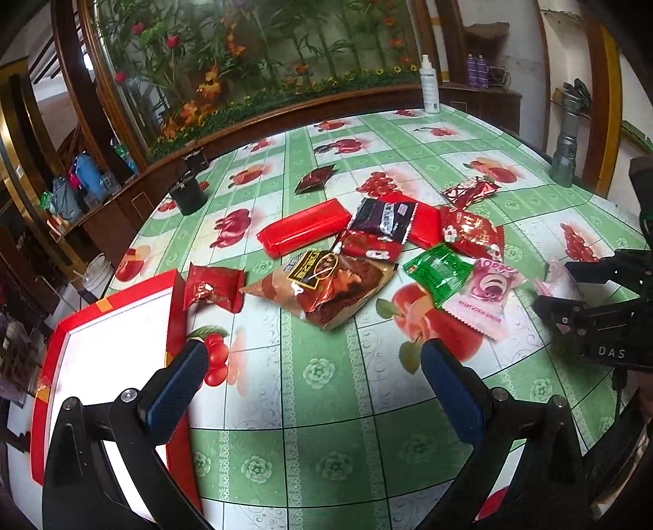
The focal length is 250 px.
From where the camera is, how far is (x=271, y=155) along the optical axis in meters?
0.529

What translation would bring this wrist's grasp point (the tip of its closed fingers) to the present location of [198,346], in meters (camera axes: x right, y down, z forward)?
(-0.049, -0.001, -0.034)

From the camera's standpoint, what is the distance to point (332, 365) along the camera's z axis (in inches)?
6.71

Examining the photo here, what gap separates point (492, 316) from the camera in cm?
14.1

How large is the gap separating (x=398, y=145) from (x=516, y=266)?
0.327m

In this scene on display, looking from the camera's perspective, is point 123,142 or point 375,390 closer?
point 375,390

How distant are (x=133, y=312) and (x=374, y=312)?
279 mm

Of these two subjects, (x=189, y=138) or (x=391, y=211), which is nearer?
(x=391, y=211)

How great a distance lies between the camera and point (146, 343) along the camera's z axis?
0.214m

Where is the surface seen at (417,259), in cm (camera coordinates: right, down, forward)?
(8.8, -0.7, 20.1)

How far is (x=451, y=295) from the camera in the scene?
0.552ft

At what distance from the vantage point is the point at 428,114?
54.3 cm

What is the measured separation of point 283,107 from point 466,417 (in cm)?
142.3

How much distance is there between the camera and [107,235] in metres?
1.234

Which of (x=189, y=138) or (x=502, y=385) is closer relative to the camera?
(x=502, y=385)

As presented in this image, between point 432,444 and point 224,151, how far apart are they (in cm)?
142.9

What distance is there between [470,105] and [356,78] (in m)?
0.686

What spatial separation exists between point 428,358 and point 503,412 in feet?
0.151

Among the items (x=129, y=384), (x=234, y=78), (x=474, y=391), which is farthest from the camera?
(x=234, y=78)

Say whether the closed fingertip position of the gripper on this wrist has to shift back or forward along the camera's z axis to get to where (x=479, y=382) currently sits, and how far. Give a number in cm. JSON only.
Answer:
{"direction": "back", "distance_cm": 6.4}

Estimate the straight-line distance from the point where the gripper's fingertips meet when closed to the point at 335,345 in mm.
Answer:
58

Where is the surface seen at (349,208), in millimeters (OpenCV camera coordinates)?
(43, -72, 297)

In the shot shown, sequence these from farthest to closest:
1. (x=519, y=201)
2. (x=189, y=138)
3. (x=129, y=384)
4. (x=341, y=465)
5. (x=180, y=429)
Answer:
(x=189, y=138) > (x=519, y=201) > (x=129, y=384) > (x=180, y=429) > (x=341, y=465)

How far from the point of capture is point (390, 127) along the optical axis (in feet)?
1.610

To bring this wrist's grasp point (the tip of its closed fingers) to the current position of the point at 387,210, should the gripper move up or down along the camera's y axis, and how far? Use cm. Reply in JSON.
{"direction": "up", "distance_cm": 8.9}

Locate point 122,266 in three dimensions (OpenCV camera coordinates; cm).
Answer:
(-32.9, -0.1, 34.0)

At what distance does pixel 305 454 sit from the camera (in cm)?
12.8
